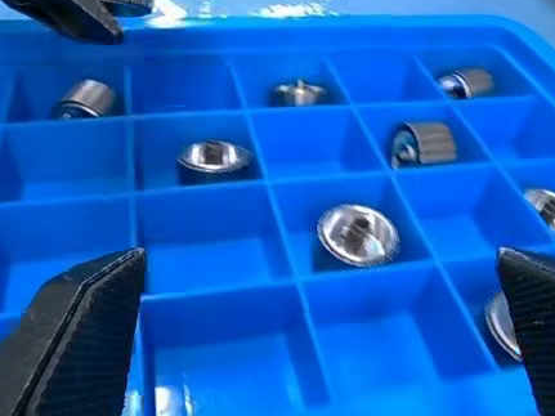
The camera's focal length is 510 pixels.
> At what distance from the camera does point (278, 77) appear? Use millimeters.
Around 287mm.
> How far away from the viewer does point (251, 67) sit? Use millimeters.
Around 278mm.
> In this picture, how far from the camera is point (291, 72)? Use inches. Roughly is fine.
Around 11in.
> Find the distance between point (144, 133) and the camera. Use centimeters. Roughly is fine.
Around 23cm.
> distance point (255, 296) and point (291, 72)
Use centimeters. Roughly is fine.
Around 15cm.
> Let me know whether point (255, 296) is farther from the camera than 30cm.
No.
